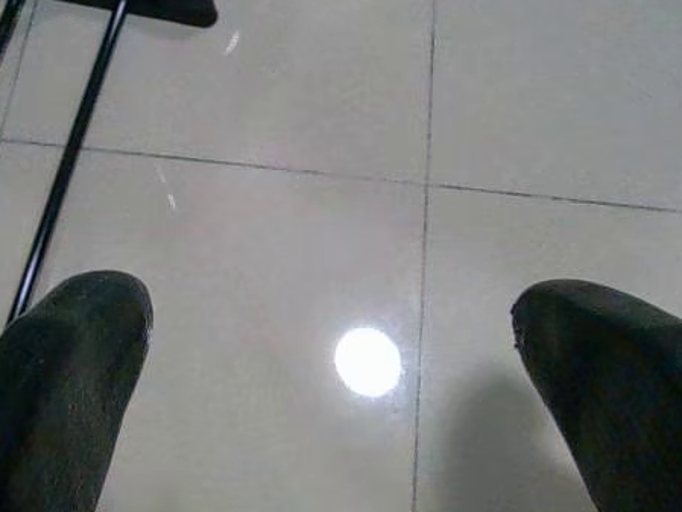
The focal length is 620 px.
the surface at x=644, y=406 observed depth ... 0.074 meters
the surface at x=260, y=110 distance to camera ... 0.822 meters
distance the surface at x=293, y=198 to the surface at x=110, y=397 ... 0.718 meters
depth separation the surface at x=110, y=397 to the surface at x=368, y=417 ... 0.650 meters
depth of the surface at x=363, y=108 ... 0.838 meters
camera-to-surface at x=293, y=198 distance ... 0.797 meters
lens-to-surface at x=664, y=181 distance ... 0.863 meters
estimated 3D distance, the surface at x=644, y=406 to the surface at x=260, y=110 ... 0.792 meters
